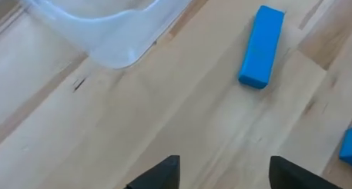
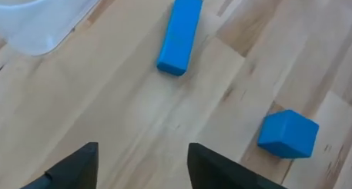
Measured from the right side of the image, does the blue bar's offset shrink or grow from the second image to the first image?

Shrink

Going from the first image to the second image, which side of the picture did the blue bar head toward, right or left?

Left

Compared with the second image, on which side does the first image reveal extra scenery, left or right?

Left

